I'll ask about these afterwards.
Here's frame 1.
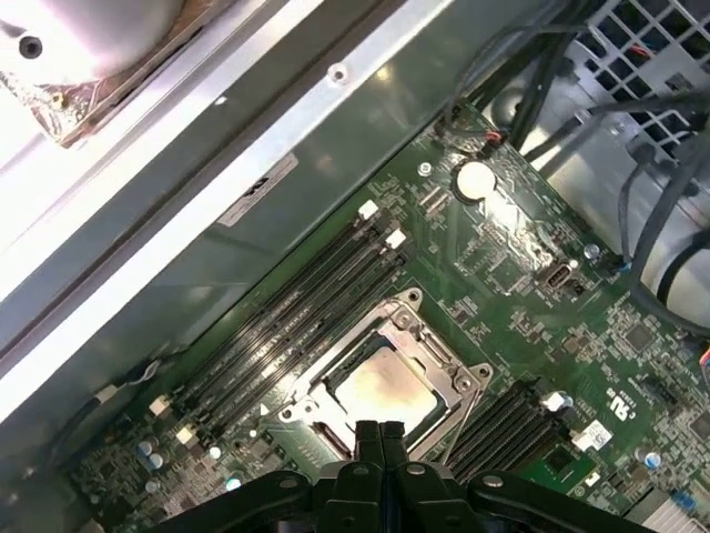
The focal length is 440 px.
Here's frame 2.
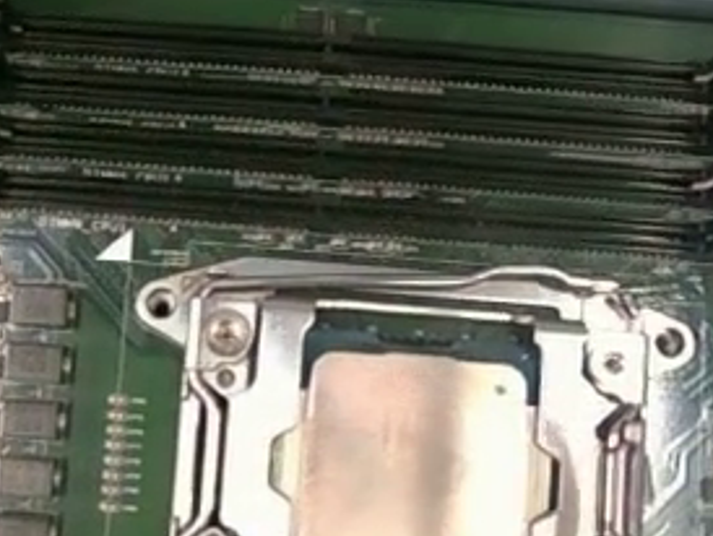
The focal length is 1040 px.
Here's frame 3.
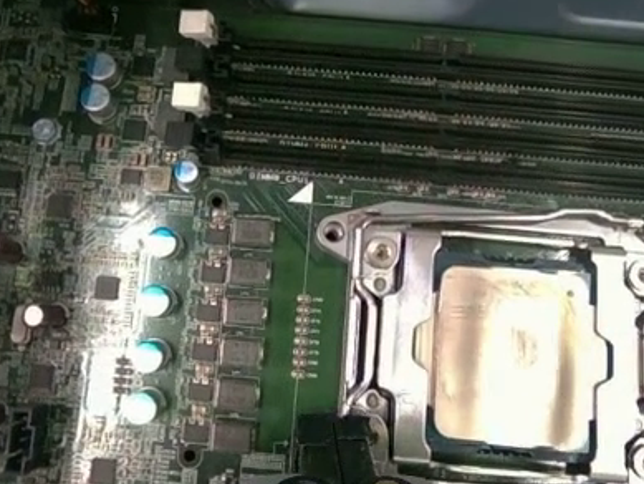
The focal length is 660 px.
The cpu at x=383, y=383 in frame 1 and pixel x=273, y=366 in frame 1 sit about 6 centimetres from each other.
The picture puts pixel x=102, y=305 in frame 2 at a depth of 19 centimetres.
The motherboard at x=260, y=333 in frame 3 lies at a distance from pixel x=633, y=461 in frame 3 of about 10 centimetres.
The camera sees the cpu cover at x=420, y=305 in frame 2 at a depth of 19 centimetres.
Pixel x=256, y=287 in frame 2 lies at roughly 19 centimetres from the camera.
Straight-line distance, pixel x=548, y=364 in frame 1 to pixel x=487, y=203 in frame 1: 9 centimetres.
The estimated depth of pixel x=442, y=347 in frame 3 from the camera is 17 centimetres.
